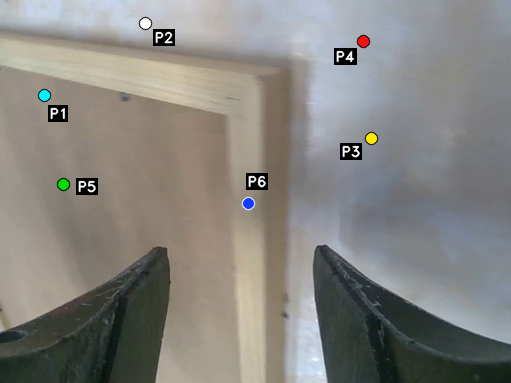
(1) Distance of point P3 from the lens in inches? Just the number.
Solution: 5.2
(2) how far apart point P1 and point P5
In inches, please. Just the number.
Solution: 2.4
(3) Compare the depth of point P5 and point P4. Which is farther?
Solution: point P5
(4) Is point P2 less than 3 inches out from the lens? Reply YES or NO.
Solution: NO
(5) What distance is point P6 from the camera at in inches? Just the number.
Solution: 6.8
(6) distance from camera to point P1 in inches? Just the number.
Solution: 9.8
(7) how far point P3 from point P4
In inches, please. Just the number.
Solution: 1.1
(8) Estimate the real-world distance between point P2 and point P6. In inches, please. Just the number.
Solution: 3.4
